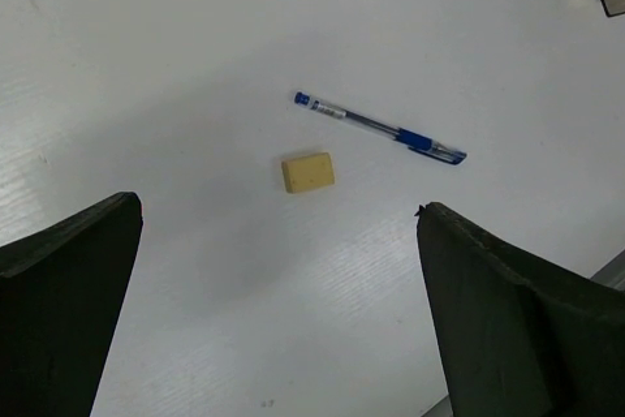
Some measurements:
How wide is the tan cube where the fingers would close on it, in cm?
2.5
What would the tan cube measure tip to tip, in cm?
3.6
The blue pen is how far from the camera, in cm?
37.9
